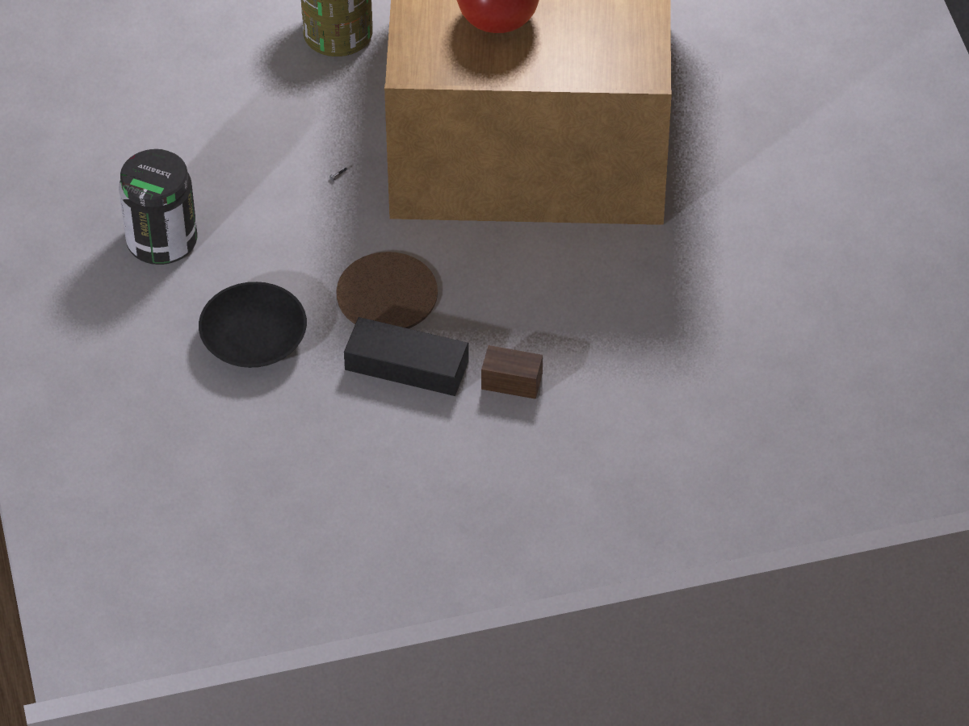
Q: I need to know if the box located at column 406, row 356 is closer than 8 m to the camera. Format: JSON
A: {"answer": true}
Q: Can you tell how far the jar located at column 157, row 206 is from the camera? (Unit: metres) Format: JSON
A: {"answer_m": 3.32}
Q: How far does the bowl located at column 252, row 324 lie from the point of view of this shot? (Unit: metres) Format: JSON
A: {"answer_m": 3.34}
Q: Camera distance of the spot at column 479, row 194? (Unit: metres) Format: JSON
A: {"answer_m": 3.39}
